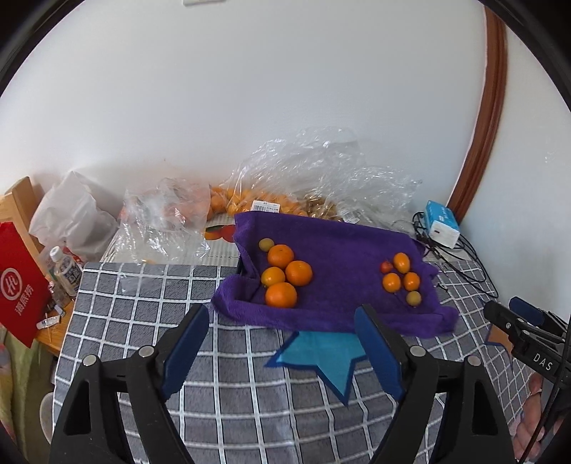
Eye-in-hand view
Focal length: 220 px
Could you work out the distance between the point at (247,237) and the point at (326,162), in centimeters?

Approximately 24.9 centimeters.

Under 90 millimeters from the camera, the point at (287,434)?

Nope.

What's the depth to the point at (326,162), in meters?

Approximately 0.449 meters.

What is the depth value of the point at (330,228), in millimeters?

Approximately 413 millimeters.

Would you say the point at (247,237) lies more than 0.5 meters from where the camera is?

Nope.

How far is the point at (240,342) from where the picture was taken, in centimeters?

Approximately 25.5 centimeters.

